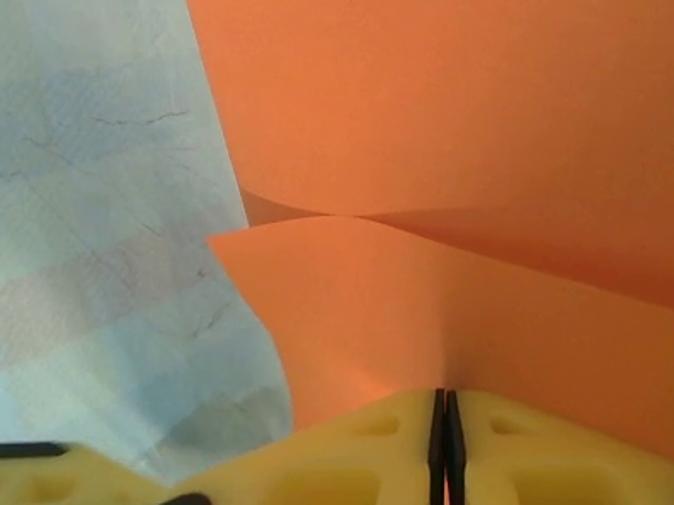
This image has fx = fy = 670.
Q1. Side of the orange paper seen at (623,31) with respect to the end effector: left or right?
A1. Right

